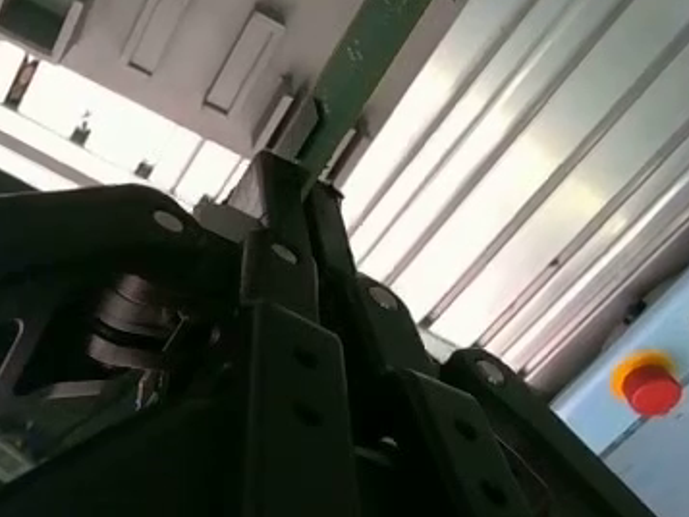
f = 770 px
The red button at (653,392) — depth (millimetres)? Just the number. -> 428
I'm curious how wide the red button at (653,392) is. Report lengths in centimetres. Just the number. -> 3.0
